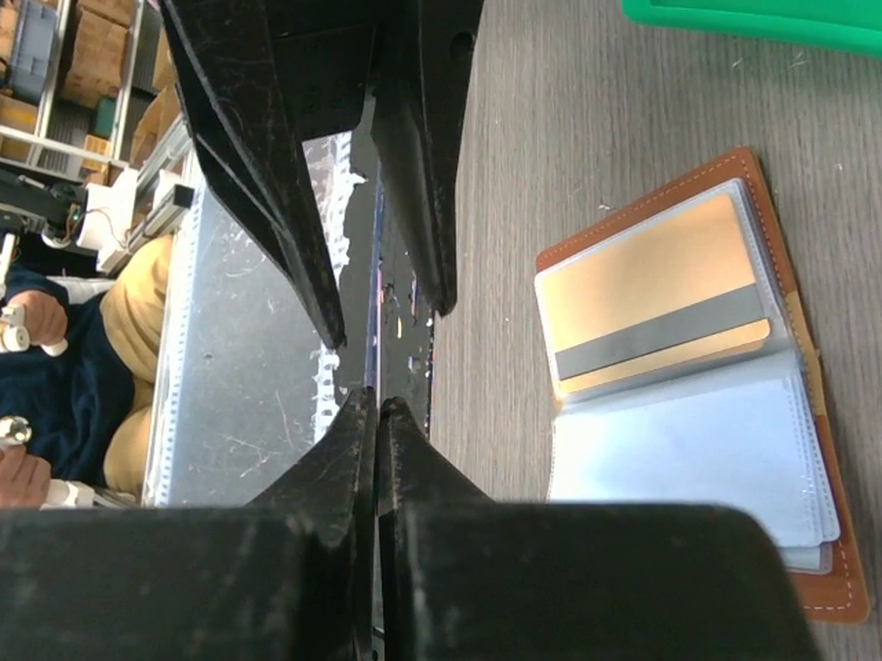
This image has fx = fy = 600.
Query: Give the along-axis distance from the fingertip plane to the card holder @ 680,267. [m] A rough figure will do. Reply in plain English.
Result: Ignoring sideways offset, the card holder @ 680,267 is ahead of the fingertips along the gripper's axis by 0.08m.
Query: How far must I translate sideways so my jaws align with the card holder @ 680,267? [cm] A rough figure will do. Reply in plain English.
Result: Compared with the fingertips, the card holder @ 680,267 sits off to the side by 11cm to the right.
